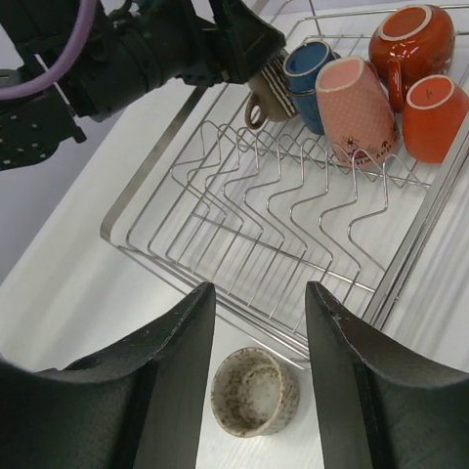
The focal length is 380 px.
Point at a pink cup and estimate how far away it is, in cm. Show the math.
Location: (355, 109)
Endpoints: (339, 58), (372, 165)
Span in the image = √((372 - 339)² + (165 - 58)²) = 112 px
True span ≈ 10.3 cm
Depth = focal length · true span / span in the image = 380 · 10.3 / 112 = 34.9 cm
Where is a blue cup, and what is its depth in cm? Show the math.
Location: (305, 63)
Endpoints: (300, 115), (314, 41)
Span in the image = √((314 - 300)² + (115 - 41)²) = 75 px
True span ≈ 7.3 cm
Depth = focal length · true span / span in the image = 380 · 7.3 / 75 = 37.0 cm
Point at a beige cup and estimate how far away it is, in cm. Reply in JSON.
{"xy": [271, 98], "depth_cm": 45.0}
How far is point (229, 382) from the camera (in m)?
0.357
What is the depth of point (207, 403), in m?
0.376
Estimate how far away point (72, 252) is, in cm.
62.0
